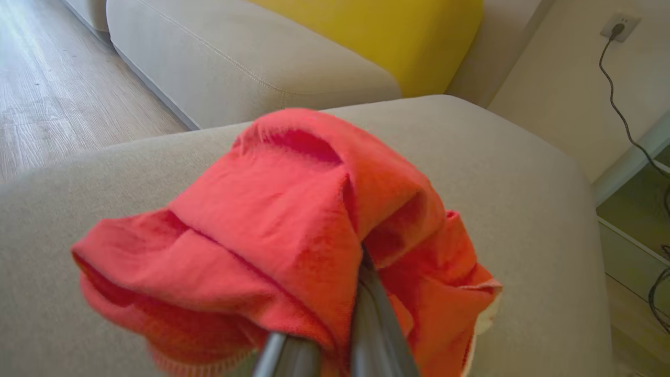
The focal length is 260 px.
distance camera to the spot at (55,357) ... 12.7 centimetres
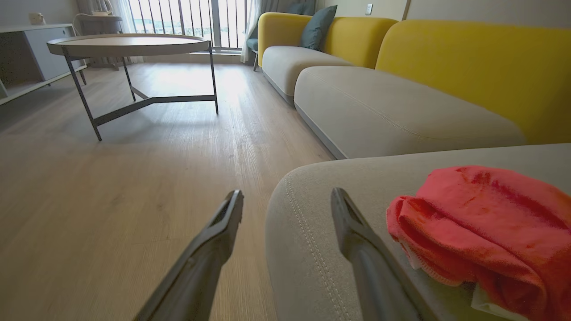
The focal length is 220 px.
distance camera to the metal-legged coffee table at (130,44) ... 94.2 centimetres
